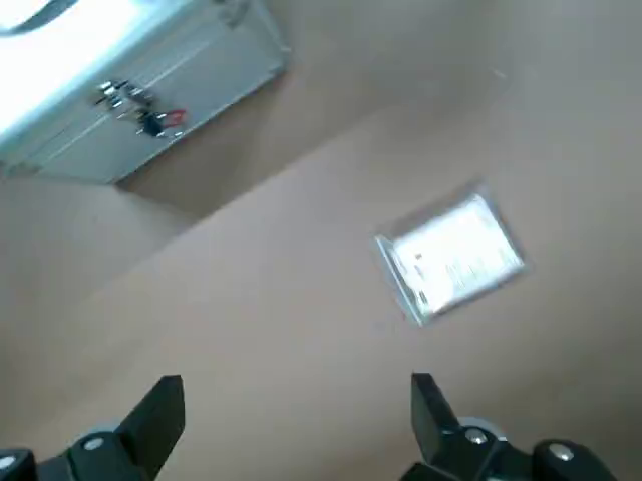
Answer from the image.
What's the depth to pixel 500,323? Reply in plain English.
Around 36.4 cm.
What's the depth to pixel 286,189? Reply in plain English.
Around 39.8 cm.
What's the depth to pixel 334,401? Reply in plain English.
Around 40.1 cm.
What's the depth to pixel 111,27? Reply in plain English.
Around 25.6 cm.
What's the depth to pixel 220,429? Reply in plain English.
Around 42.9 cm.
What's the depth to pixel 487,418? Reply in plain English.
Around 37.2 cm.
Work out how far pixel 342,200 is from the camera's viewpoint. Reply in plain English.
I'd say 38.8 cm.
